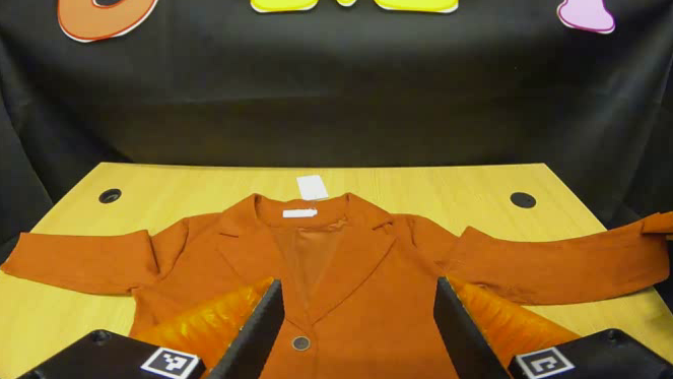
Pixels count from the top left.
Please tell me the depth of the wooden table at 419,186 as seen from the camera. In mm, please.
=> Around 615 millimetres.
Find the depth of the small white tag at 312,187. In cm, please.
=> Around 61.9 centimetres.
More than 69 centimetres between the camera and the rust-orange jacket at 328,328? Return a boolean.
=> False
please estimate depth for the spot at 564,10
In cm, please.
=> Around 42.9 centimetres.
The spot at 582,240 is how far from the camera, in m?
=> Around 0.442 metres.
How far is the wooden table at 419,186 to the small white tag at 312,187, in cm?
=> Around 20.8 centimetres.
